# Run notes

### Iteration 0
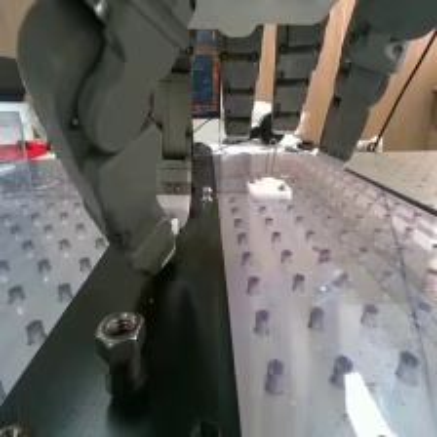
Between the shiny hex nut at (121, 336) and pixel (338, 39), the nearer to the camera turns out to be the shiny hex nut at (121, 336).
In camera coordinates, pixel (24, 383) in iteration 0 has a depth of 8.3 cm.
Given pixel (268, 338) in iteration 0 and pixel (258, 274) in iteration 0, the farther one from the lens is pixel (258, 274) in iteration 0.

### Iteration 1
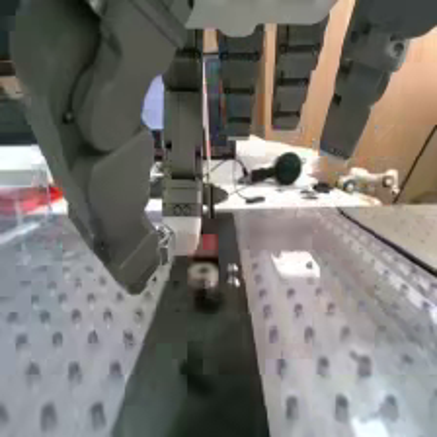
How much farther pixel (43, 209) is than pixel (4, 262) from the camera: 14.3 cm.

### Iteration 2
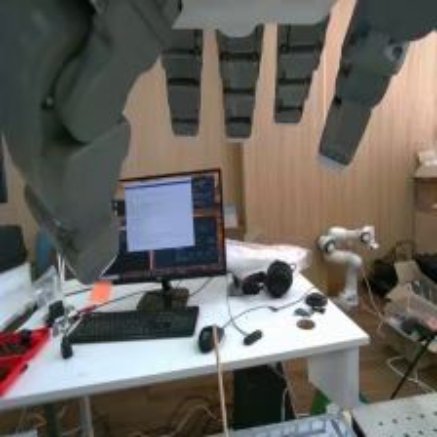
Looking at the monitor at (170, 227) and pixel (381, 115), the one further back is pixel (381, 115).
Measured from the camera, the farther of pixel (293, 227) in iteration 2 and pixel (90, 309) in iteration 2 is pixel (293, 227) in iteration 2.
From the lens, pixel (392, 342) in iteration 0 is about 10.4 cm away.
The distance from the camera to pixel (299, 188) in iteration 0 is 28.8 cm.
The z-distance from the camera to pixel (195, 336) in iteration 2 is 85.9 cm.
